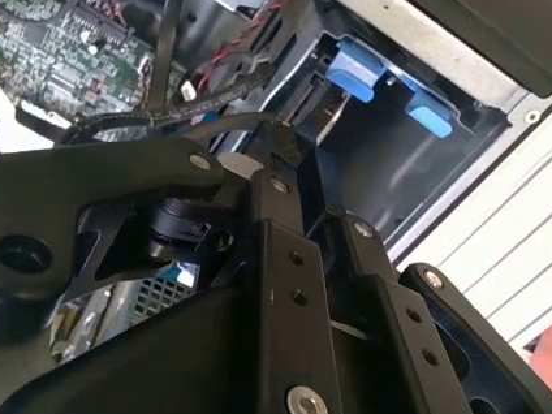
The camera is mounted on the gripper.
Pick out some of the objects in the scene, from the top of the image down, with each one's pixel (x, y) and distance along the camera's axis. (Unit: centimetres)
1. blue plastic latch: [354, 69], 16.7 cm
2. blue plastic latch: [425, 110], 17.0 cm
3. black flat cable: [41, 126], 20.7 cm

